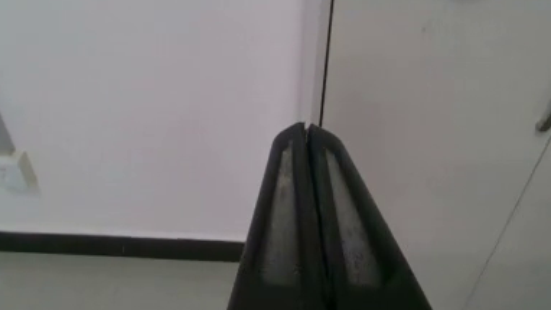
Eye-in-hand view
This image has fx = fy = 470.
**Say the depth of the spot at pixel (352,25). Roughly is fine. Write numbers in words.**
Fifteen inches

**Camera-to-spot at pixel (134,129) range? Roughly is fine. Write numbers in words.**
Thirty inches

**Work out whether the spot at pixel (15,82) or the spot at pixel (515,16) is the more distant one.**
The spot at pixel (15,82)

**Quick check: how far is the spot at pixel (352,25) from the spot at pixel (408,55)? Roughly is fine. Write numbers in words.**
Two inches

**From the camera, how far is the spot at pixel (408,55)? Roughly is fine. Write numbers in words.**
Sixteen inches

